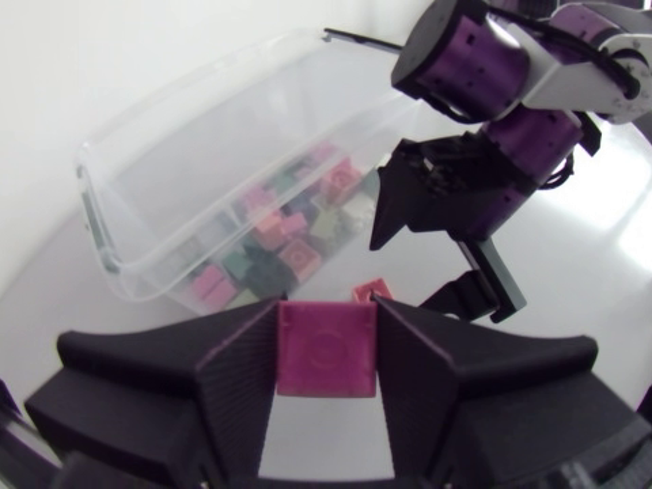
Input: The container seen at <175, 177> or the magenta brick seen at <326, 351>, farther from camera?
Output: It's the container.
Input: Tell me the distance from the camera to the point at <484, 275>. Give it in cm.
Output: 18.7 cm or so.
Input: what is distance of the point at <450, 205> to the camera
Give it in cm.
Output: Looks like 16.3 cm.
Input: Which lies at a shorter distance from the camera: the point at <203, 300> or the point at <155, 78>?
Output: The point at <203, 300> is the nearer one.
